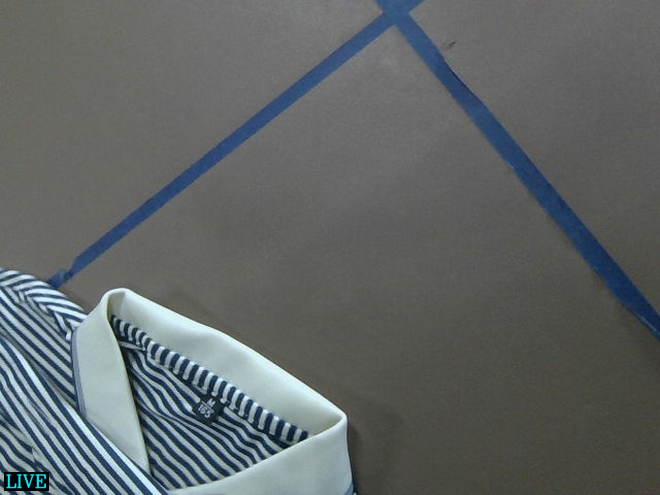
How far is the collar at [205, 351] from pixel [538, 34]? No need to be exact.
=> 246 mm
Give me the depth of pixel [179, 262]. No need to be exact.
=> 292 mm
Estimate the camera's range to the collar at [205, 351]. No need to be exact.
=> 264 mm
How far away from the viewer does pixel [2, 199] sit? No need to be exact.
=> 345 mm
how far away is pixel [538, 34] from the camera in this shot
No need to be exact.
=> 249 mm
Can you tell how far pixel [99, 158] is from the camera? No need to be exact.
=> 324 mm
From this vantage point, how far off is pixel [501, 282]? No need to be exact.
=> 236 mm
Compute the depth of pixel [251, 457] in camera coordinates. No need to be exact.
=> 253 mm
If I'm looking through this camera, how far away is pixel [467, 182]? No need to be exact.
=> 248 mm
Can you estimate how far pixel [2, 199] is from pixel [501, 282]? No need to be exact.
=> 345 mm
